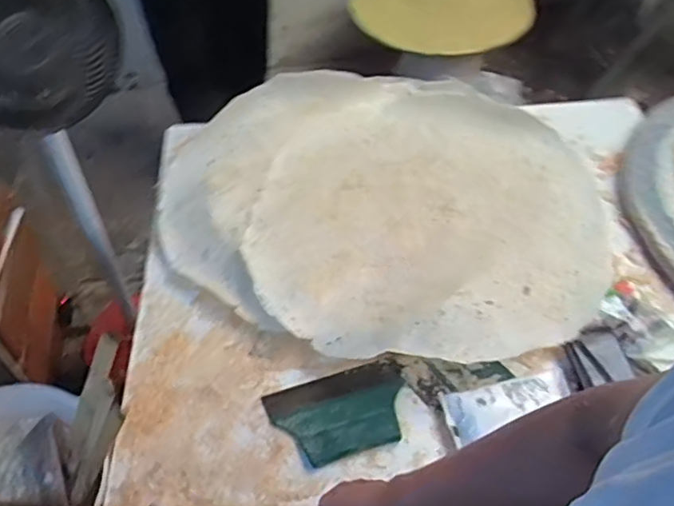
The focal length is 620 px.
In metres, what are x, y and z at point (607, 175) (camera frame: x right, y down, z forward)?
(0.477, -0.137, 1.115)

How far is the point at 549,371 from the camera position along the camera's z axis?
0.859 metres

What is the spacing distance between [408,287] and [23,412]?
1.948ft

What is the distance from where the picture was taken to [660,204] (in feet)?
3.487

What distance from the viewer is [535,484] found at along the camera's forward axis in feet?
1.594

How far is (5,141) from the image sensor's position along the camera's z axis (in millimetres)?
1161

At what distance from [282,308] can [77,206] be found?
1.978 feet

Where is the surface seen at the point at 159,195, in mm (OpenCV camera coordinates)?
(-314, -102, 1095)

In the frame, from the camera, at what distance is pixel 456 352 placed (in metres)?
0.826

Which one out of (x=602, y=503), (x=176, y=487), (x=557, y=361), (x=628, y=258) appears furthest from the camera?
(x=628, y=258)

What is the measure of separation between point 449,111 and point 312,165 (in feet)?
0.906

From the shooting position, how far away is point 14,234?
1373 mm

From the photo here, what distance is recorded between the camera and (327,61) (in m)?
2.268

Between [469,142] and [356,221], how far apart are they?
0.850ft

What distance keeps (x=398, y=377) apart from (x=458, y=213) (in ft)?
1.065

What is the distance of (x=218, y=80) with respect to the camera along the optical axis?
1914 millimetres

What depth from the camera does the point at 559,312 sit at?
909 mm

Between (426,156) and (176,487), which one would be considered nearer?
(176,487)

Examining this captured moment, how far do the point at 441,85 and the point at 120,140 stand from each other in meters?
1.332

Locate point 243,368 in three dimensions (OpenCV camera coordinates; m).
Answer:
(-0.135, 0.165, 0.898)

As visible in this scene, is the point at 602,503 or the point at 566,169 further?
the point at 566,169

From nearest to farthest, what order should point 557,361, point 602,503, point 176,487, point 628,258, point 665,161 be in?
point 602,503
point 176,487
point 557,361
point 628,258
point 665,161

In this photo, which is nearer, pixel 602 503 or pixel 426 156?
pixel 602 503
